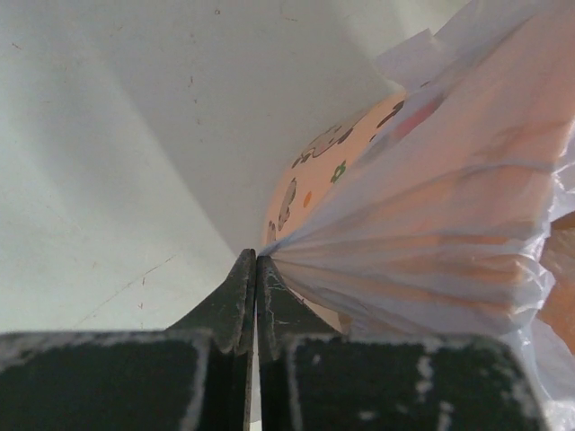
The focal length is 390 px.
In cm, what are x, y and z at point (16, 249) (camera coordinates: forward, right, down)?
(25.7, -19.1, 2.4)

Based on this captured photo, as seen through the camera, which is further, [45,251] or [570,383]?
[45,251]

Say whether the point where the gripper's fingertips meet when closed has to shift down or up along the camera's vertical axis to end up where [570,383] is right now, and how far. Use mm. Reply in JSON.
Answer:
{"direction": "down", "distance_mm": 23}

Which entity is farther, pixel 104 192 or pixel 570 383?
pixel 104 192

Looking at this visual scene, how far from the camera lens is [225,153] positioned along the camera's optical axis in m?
0.30

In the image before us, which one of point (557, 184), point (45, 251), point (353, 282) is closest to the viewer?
point (557, 184)

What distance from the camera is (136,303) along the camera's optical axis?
0.937ft

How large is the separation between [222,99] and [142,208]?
10.4cm

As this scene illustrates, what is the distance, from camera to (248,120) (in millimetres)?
305

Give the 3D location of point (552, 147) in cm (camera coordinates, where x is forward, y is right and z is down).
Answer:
(8.3, 5.4, -1.4)

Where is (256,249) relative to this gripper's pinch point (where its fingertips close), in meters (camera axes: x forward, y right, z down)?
(0.165, -0.014, 0.009)

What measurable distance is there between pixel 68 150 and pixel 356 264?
0.789ft

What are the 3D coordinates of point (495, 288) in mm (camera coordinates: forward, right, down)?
(84, 43, 15)

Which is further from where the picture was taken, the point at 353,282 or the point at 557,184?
the point at 353,282

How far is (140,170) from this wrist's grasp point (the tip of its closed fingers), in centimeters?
17.3

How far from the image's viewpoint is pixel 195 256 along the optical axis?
298 millimetres

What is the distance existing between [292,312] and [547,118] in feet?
0.23

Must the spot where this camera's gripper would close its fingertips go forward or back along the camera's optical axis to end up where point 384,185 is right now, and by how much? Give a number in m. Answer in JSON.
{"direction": "back", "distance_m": 0.038}

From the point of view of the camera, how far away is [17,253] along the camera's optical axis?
0.26m

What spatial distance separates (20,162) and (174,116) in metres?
0.11

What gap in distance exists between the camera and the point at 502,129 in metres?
0.09

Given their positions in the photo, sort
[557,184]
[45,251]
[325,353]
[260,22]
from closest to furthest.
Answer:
[325,353] < [557,184] < [45,251] < [260,22]

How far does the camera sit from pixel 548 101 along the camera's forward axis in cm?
8.7

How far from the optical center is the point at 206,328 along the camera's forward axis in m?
0.08

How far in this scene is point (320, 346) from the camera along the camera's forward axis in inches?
1.34

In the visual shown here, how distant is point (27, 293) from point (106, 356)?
28.8 cm
